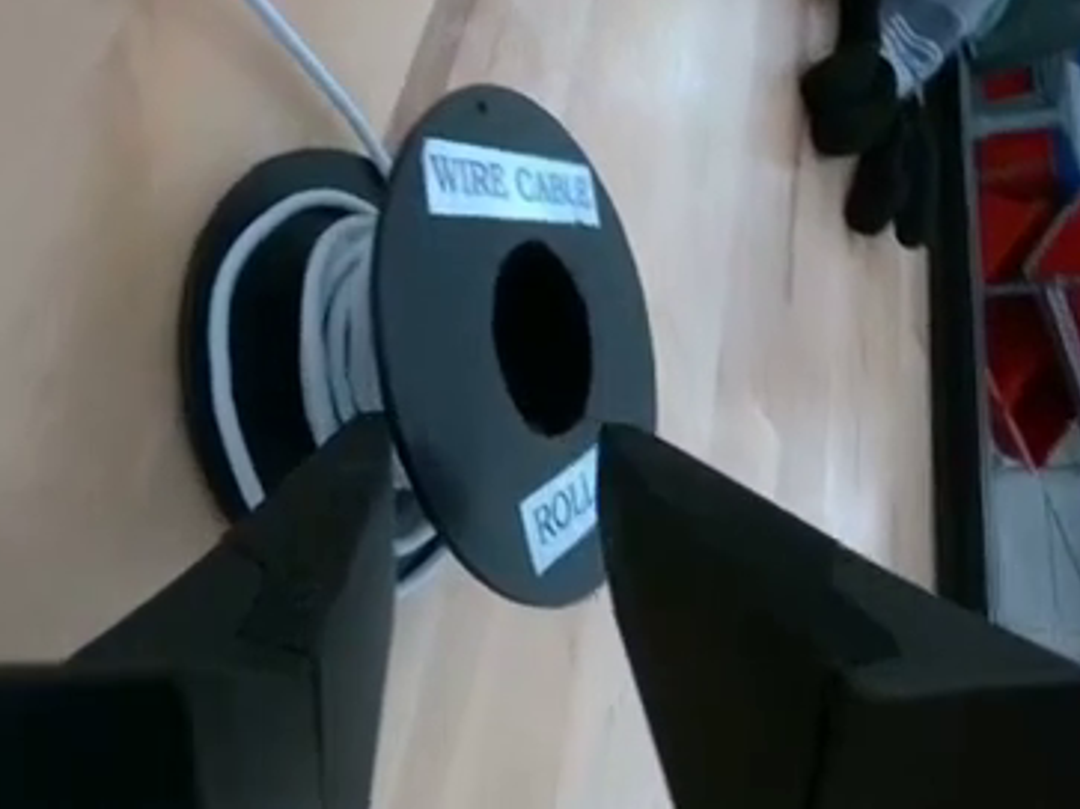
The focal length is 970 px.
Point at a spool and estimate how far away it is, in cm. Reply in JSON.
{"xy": [453, 307], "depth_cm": 10.6}
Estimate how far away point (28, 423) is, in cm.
10.5
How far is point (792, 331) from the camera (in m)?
0.307
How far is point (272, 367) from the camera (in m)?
0.128
